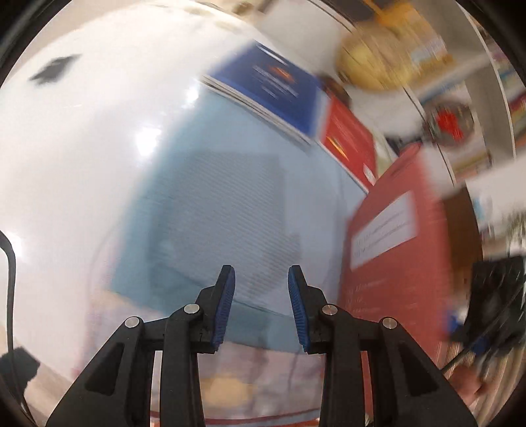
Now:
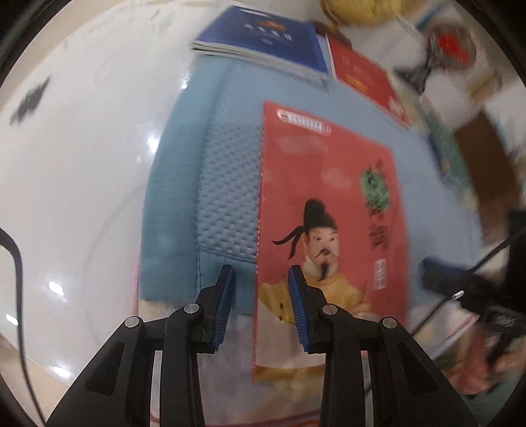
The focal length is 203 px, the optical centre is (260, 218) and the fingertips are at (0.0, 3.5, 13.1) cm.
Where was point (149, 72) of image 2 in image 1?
[161, 91]
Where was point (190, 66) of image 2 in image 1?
[195, 100]
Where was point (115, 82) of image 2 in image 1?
[131, 89]
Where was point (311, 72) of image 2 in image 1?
[298, 132]
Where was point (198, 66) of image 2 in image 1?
[202, 102]
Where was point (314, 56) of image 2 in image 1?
[307, 116]
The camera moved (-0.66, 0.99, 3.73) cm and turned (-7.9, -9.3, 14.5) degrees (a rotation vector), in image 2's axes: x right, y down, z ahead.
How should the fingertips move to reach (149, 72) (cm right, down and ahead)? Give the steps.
In image 1: (161, 91)
Lens distortion: too large to triangulate
Depth: about 14.8 cm
Right of the camera: about -11.8 cm
Down from the camera: about -15.6 cm
Offset = (right, down, depth) - fingertips = (-11.8, -15.6, 14.8) - (0.0, 3.5, 13.1) = (-11.8, -19.1, 1.7) cm
Would the fingertips close on that exact spot? no
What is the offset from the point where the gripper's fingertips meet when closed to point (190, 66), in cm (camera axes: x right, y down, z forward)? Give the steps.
In image 1: (195, 100)
Lens distortion: too large to triangulate
Depth: about 15.8 cm
Right of the camera: about -7.4 cm
Down from the camera: about -15.9 cm
Offset = (right, down, depth) - fingertips = (-7.4, -15.9, 15.8) - (0.0, 3.5, 13.1) = (-7.4, -19.4, 2.7) cm
Would the fingertips close on that exact spot? no
